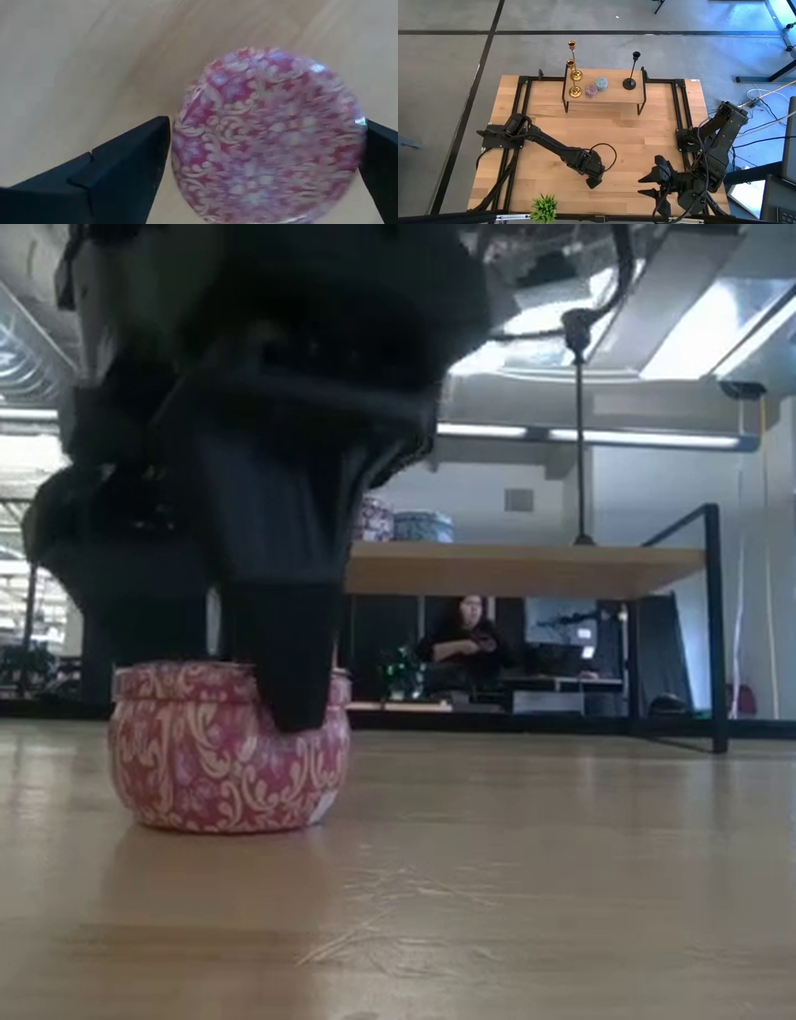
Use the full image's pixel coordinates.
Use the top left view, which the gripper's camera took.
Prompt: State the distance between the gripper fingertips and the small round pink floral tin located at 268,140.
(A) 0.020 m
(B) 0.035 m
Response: (A)

